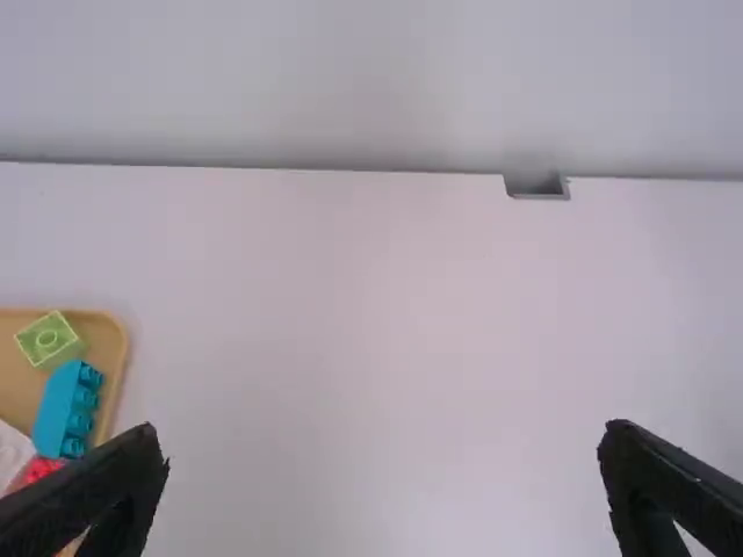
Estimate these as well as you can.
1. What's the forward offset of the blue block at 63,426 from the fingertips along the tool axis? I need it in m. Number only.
0.146
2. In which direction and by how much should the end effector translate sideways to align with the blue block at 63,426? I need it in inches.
left 8.0
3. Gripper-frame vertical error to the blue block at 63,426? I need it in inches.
down 5.3
